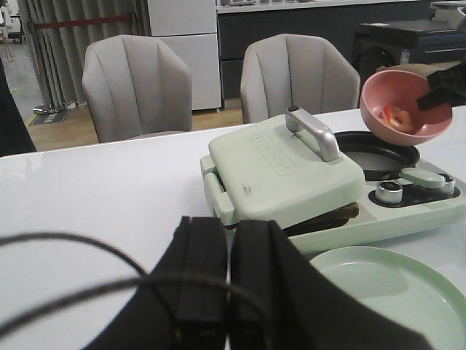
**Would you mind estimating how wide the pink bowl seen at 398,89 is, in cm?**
13.1 centimetres

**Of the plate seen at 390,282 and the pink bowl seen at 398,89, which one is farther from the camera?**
The pink bowl

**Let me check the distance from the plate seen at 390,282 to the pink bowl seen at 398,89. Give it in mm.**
303 millimetres

